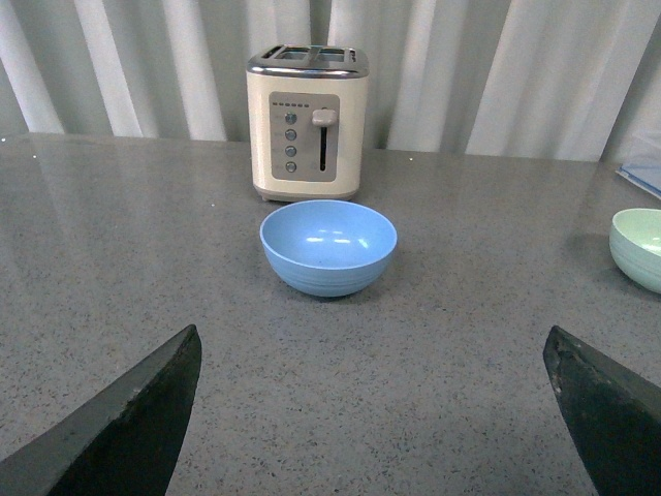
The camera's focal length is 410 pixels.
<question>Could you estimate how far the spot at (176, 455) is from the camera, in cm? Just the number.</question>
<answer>8.9</answer>
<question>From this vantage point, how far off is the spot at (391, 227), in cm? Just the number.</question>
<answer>41.3</answer>
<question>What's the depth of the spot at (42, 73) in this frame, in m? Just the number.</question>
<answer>0.767</answer>
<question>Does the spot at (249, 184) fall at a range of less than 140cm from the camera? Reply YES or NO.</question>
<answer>YES</answer>
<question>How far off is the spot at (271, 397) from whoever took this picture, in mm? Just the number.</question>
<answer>305</answer>
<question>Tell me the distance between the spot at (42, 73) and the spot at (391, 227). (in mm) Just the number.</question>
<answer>765</answer>
